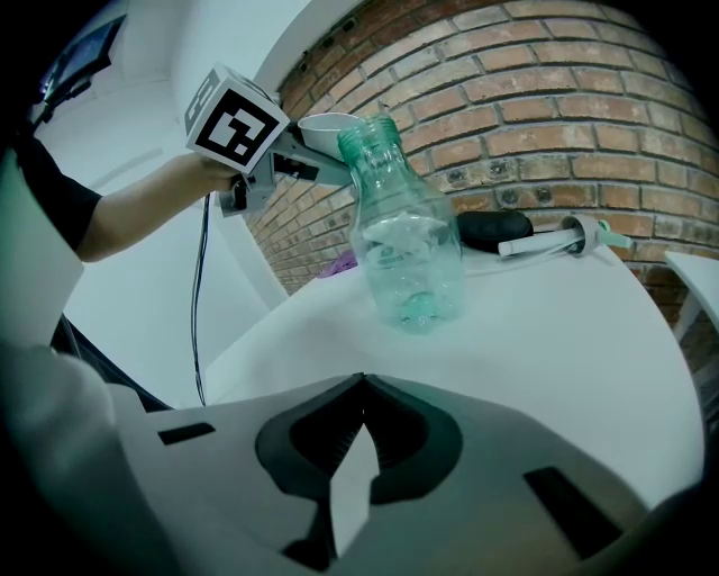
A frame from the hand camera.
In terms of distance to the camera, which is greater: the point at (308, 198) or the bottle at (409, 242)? The point at (308, 198) is the more distant one.
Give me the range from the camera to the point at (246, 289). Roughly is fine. Around 1154 millimeters.
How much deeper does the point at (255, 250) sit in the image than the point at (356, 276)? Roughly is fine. The point at (255, 250) is farther by 679 millimeters.
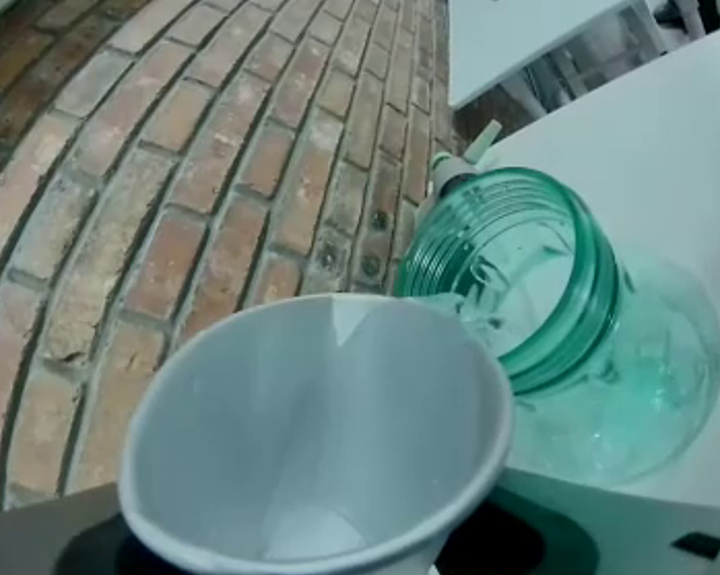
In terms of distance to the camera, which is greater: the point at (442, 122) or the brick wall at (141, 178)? The point at (442, 122) is the more distant one.
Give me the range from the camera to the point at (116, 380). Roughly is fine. Around 217 millimeters.
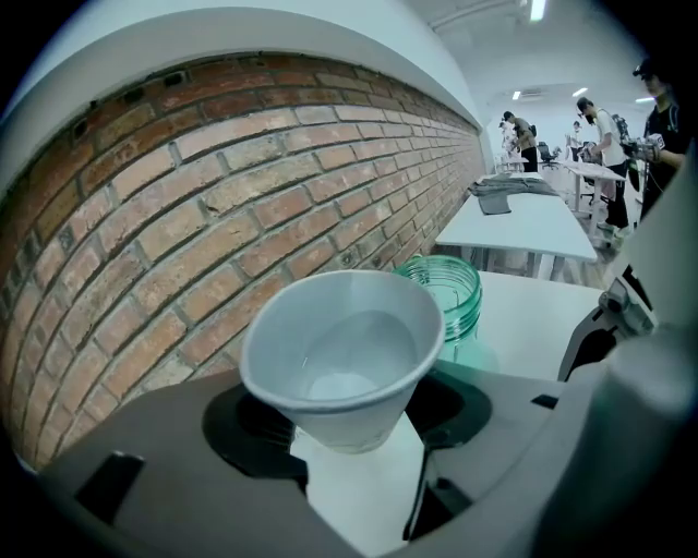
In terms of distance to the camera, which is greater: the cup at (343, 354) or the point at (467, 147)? The point at (467, 147) is the more distant one.
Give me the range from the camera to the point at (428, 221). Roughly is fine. Around 650 millimeters.
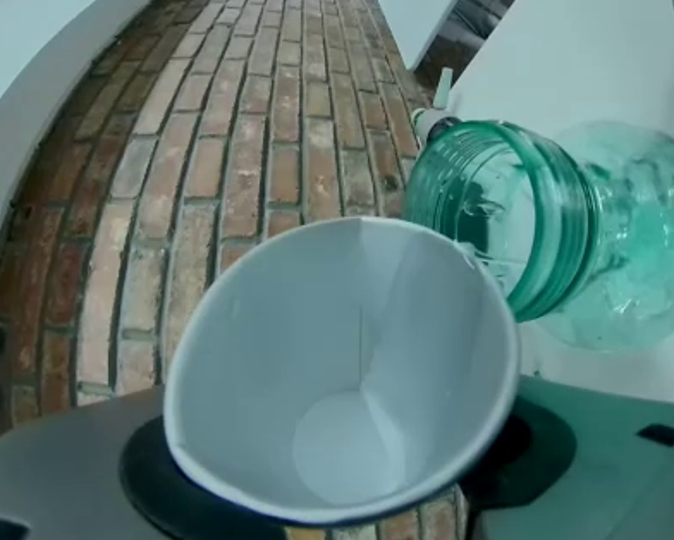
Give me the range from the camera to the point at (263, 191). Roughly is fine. Around 350 millimeters.
